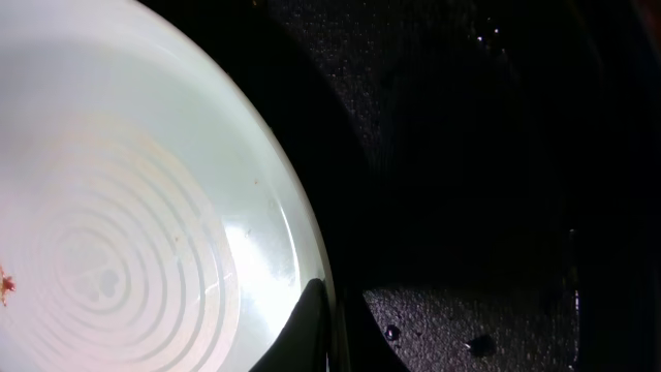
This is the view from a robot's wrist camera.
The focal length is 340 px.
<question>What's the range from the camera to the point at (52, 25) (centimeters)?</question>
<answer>9.6 cm</answer>
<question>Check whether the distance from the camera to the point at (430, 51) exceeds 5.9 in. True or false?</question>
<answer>false</answer>
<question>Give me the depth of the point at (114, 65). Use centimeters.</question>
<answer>9.6 cm</answer>
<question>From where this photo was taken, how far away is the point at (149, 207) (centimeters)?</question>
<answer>10.5 cm</answer>
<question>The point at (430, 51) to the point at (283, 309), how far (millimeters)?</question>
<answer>81 mm</answer>
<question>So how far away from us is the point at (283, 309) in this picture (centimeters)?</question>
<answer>9.9 cm</answer>
